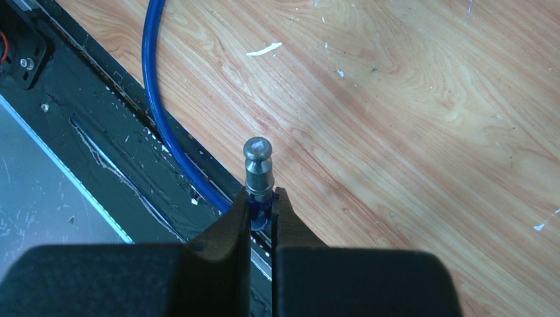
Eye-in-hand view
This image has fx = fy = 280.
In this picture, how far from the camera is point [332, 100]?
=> 242 millimetres
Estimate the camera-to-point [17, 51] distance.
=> 332 millimetres
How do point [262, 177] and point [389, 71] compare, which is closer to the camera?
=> point [262, 177]
